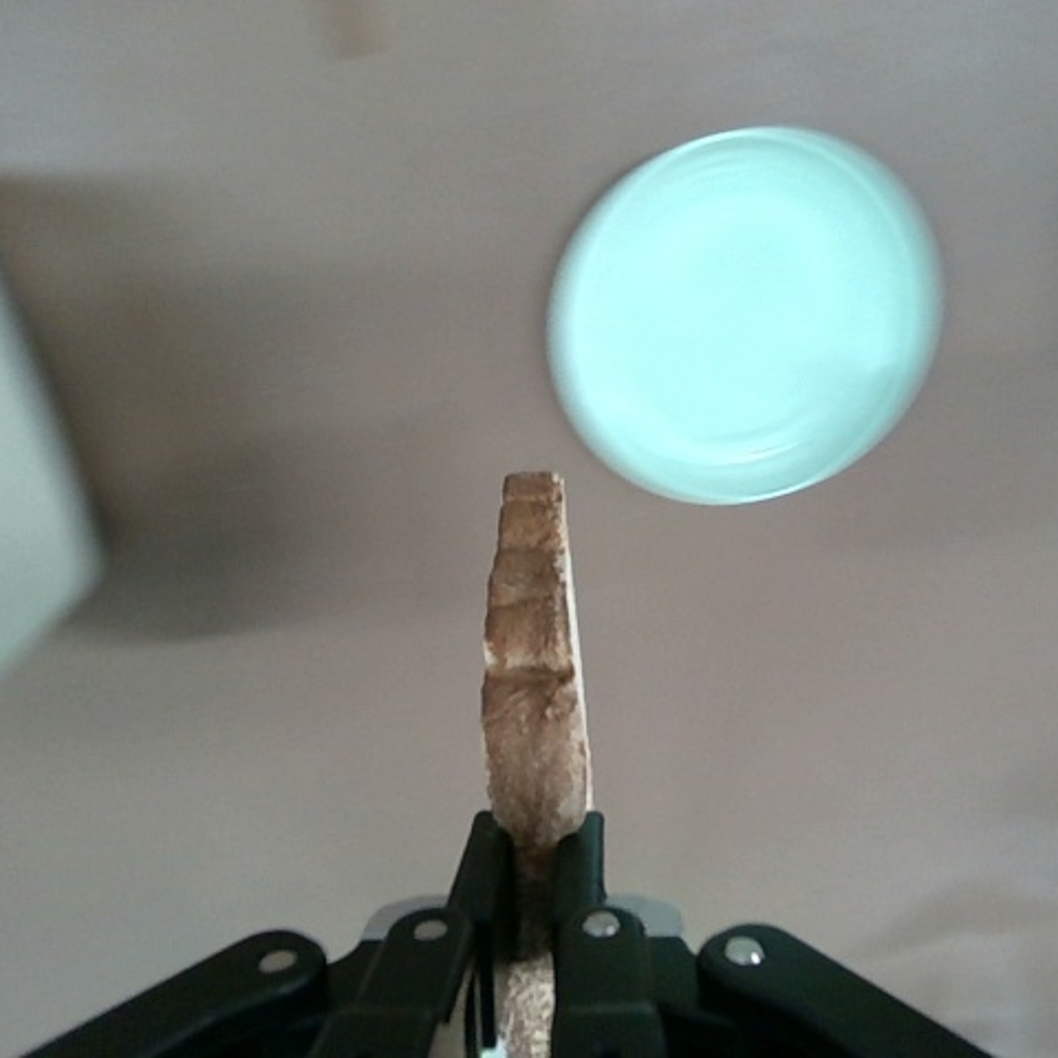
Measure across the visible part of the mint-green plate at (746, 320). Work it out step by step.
True span ≈ 20.2 cm
Edges: (686, 144), (801, 489)
Span in pixels = sqrt((801 - 686)^2 + (489 - 144)^2) = 364 px
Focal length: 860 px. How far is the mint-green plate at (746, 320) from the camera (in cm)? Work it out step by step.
Distance from the camera = focal length * true span / span in pixels = 860 * 20.2 / 364 = 47.7 cm
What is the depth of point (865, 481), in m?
0.530
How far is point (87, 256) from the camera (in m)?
0.448
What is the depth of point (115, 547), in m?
0.523
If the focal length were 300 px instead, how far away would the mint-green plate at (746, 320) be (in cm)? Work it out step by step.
Distance from the camera = focal length * true span / span in pixels = 300 * 20.2 / 364 = 16.6 cm
